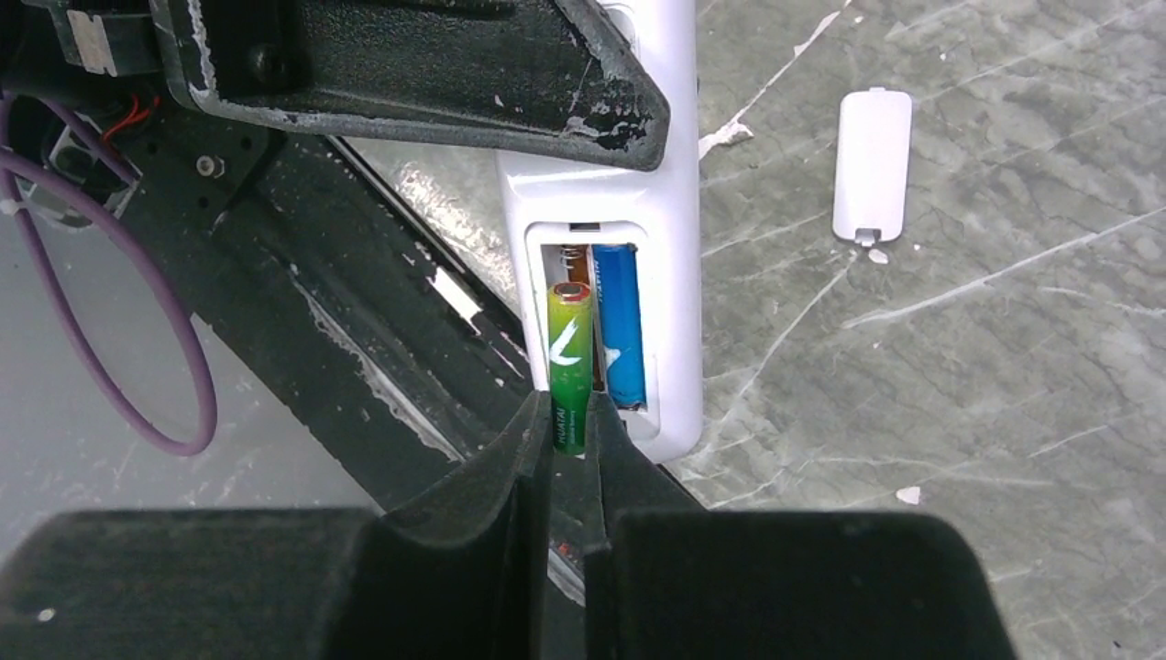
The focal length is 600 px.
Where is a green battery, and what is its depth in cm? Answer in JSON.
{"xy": [568, 296], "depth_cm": 12.9}
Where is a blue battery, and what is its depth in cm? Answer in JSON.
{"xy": [618, 282], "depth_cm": 13.2}
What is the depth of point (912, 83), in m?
0.240
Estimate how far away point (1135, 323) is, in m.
0.235
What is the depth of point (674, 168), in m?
0.116
